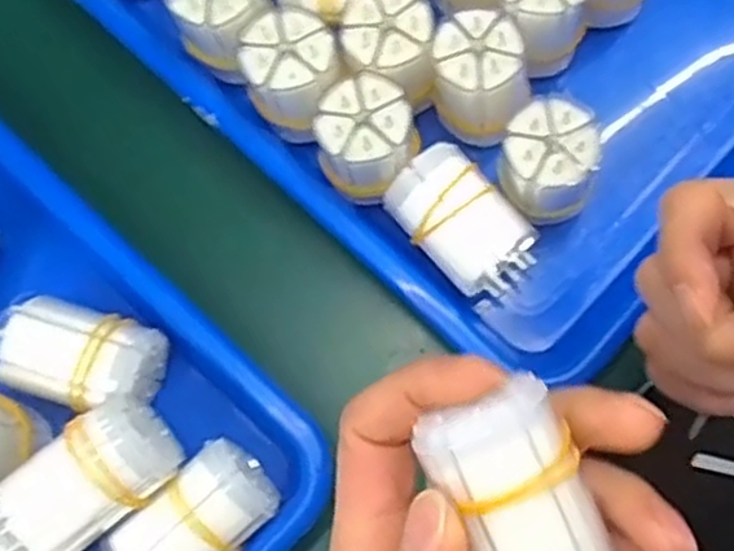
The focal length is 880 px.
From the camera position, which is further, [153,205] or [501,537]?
[153,205]

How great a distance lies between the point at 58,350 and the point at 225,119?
0.387 feet

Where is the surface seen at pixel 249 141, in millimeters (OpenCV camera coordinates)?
(-50, -58, 388)

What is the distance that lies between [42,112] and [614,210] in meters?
0.28

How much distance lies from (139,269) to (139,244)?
0.117 feet

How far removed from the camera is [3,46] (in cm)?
46.9

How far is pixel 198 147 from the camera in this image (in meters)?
0.43

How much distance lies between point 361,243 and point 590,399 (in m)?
0.16

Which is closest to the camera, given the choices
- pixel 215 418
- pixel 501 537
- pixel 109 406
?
pixel 501 537

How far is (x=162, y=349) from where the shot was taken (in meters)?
0.38

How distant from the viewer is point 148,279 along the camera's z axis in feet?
1.25

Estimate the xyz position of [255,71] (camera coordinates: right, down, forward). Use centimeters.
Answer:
(-4.4, -8.2, 35.9)

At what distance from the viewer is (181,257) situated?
1.347ft

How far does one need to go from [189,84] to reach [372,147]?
100mm

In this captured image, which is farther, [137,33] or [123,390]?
[137,33]

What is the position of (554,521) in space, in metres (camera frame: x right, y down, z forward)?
(0.048, 0.063, 0.221)

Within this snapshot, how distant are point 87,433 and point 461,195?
6.64 inches

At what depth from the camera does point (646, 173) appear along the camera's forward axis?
394 millimetres

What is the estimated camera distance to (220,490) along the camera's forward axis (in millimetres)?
343

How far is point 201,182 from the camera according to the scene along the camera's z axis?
1.395 feet

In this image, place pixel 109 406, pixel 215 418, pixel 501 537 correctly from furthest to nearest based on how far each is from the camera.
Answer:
pixel 215 418
pixel 109 406
pixel 501 537

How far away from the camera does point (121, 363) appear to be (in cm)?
35.5

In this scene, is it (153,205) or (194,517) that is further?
(153,205)
